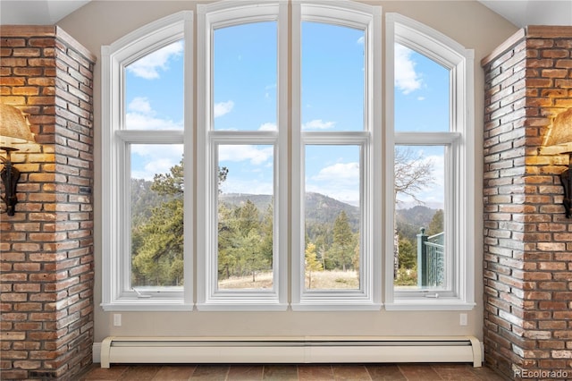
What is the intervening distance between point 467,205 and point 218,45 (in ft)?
8.17

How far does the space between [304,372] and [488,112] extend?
2.55m

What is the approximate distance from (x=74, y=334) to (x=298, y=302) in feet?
5.61

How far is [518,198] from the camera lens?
8.96 feet

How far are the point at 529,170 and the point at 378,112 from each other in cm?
117

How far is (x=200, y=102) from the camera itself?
315cm

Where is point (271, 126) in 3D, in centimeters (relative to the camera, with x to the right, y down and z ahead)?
(-13, -54, 327)

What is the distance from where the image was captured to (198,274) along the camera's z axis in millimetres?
3135

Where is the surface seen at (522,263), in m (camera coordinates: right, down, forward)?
(1.64, 0.51, 2.67)

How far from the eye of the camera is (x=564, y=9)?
2.83 metres

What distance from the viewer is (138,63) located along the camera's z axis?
334 cm

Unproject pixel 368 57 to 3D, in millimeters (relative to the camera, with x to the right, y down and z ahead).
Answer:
(697, -1119, 3252)

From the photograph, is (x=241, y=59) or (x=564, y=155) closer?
(x=564, y=155)

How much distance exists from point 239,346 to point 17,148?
215cm

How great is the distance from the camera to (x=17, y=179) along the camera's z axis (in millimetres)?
2643

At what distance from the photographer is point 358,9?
10.4ft

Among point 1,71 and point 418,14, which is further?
point 418,14

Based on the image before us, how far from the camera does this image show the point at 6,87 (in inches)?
105

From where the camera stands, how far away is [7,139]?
2648 mm

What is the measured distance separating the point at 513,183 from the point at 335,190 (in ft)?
4.34

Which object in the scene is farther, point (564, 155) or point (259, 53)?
point (259, 53)
